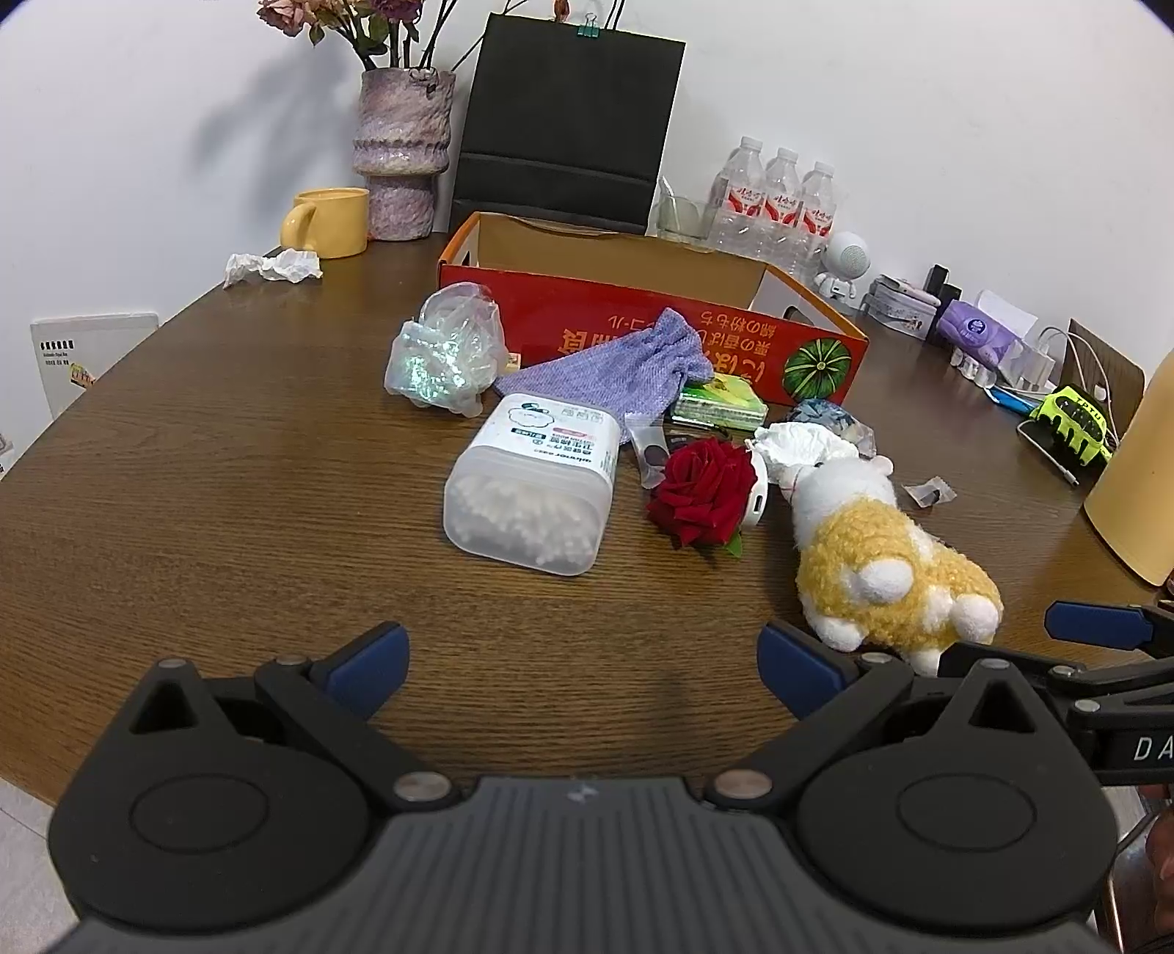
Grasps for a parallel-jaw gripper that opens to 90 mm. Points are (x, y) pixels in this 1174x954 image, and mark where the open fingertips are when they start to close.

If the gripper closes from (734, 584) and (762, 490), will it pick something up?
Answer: No

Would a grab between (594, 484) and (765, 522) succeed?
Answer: No

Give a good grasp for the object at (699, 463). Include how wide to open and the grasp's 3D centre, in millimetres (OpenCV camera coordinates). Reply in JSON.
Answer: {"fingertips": [[650, 474], [762, 545]], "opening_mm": 67, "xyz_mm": [58, 8, 264]}

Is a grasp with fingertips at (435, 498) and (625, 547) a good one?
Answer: Yes

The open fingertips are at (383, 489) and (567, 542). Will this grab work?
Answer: No

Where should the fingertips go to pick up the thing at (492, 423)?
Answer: [[429, 501], [626, 516]]

